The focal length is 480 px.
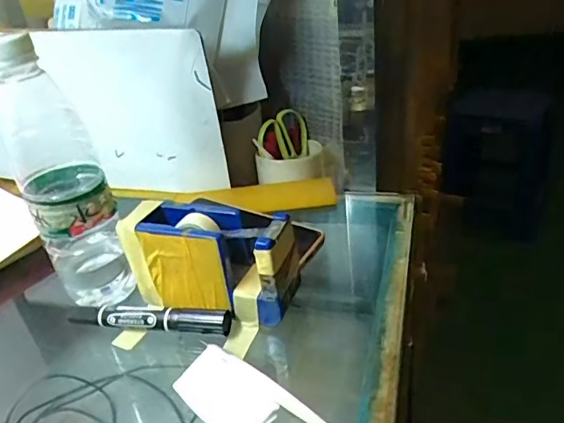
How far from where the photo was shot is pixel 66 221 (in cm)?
37.7

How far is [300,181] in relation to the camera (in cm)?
57.2

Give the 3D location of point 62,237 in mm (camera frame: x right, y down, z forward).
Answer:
(-175, 21, 387)

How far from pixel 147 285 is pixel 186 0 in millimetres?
311

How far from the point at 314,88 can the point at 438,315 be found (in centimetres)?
124.6

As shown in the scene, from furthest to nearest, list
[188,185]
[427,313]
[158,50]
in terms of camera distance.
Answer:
[427,313] → [188,185] → [158,50]

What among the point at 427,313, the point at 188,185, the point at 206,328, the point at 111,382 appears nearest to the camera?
the point at 206,328

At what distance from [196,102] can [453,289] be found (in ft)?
4.52

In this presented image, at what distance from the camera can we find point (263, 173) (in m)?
0.59

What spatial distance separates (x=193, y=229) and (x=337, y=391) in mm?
288

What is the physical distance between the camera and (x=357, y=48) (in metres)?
0.47

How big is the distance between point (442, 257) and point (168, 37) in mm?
1246

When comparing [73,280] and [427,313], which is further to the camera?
[427,313]

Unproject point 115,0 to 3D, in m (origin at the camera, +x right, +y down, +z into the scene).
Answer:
(-0.177, -0.224, 0.517)

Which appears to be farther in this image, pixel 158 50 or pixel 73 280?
pixel 158 50

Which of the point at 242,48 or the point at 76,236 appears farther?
the point at 242,48

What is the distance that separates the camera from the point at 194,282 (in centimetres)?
38.3

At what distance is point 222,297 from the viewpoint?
38.0 centimetres

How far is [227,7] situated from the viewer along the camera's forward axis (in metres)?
0.55

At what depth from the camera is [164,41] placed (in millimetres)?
490

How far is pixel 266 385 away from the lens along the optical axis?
324 millimetres

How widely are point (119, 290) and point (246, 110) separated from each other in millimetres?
281

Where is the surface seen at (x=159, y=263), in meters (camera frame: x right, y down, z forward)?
(-0.098, 0.042, 0.387)
